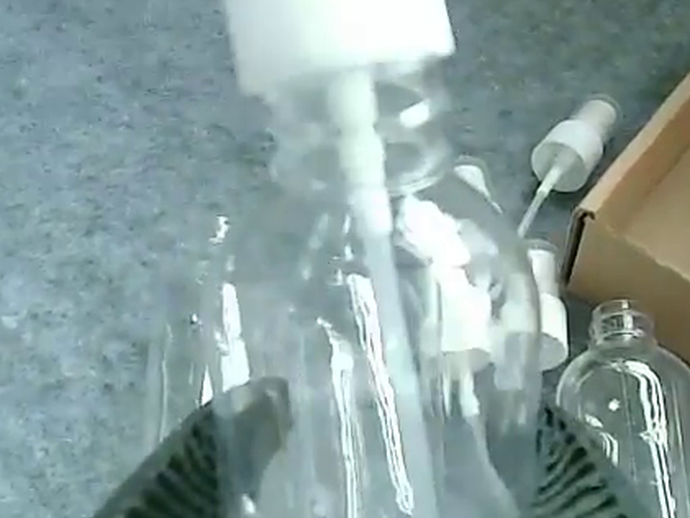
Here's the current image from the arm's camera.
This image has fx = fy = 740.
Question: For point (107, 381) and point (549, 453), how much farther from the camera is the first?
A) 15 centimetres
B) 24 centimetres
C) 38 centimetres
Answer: A

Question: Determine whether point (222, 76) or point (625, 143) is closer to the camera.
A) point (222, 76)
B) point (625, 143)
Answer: B

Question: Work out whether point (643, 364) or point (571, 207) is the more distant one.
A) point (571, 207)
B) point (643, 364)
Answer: A

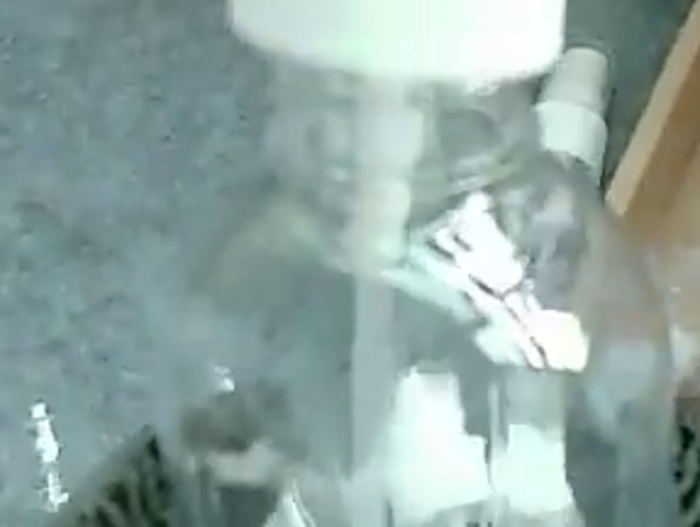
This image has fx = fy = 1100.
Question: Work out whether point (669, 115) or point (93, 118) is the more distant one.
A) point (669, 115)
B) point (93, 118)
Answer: B

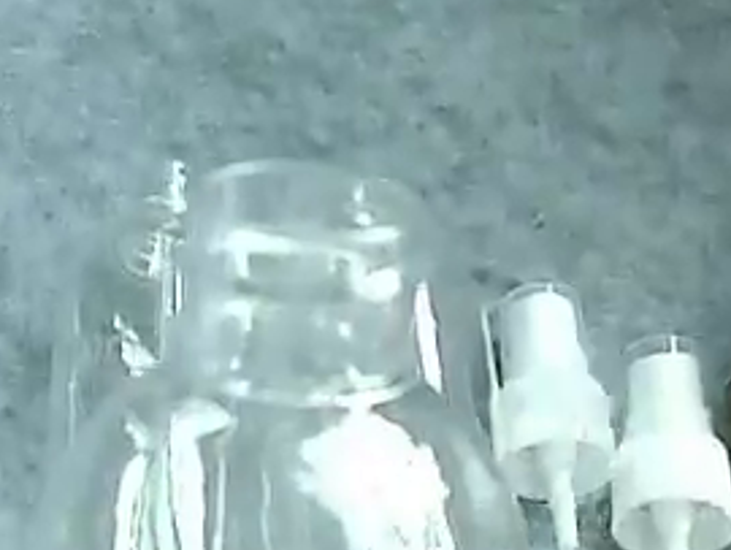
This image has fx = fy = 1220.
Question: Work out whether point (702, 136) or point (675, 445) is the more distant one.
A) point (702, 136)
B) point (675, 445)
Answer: A

